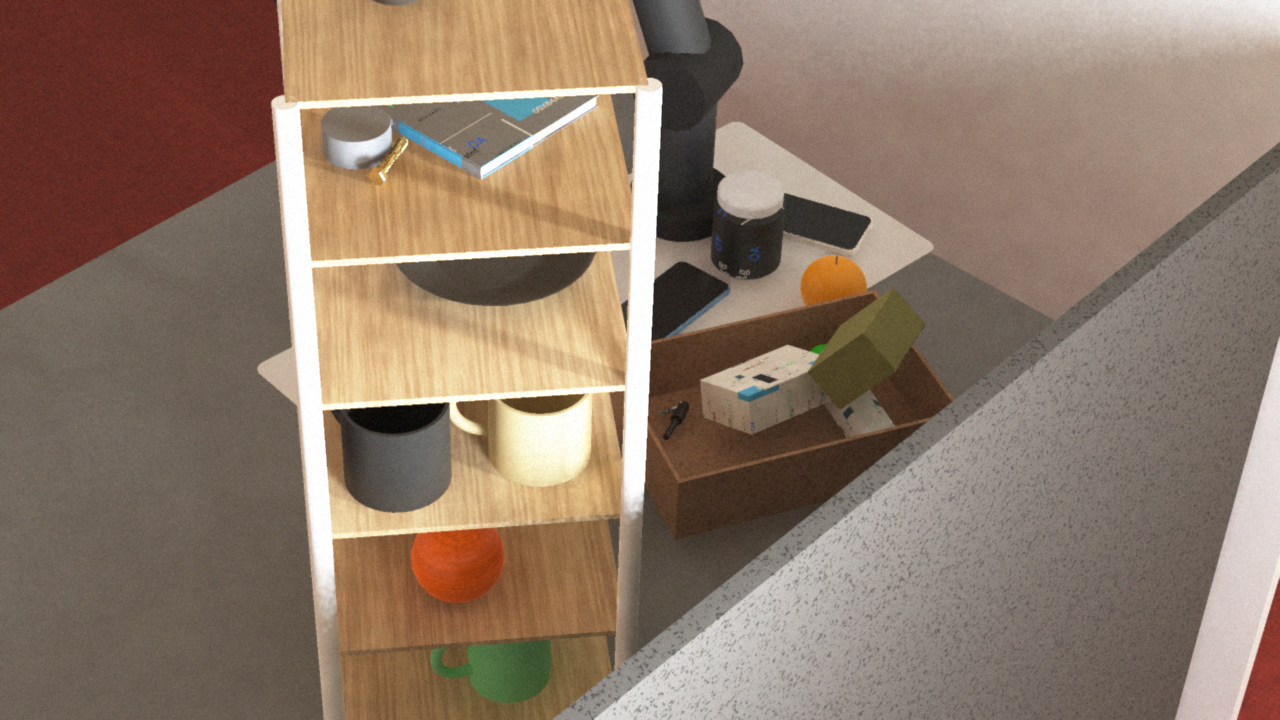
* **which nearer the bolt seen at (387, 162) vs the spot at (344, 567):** The bolt seen at (387, 162)
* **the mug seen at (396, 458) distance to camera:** 183 centimetres
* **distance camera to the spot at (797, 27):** 286 centimetres
